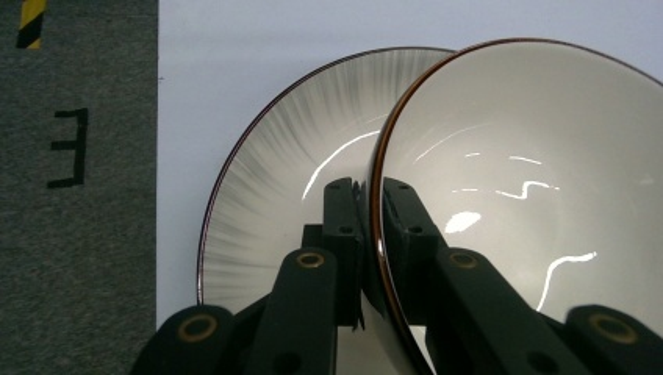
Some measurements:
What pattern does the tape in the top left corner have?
It has diagonal yellow and black stripes.

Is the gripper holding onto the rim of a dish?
Yes, it is.

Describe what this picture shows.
A dark two-fingered gripper grips the brown rim of a glossy pale bowl that overlaps another pale dish on a white surface, with a grey floor at the left.

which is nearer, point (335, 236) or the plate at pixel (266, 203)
Point (335, 236) is in front.

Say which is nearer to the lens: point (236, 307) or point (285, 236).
Point (236, 307) is closest.

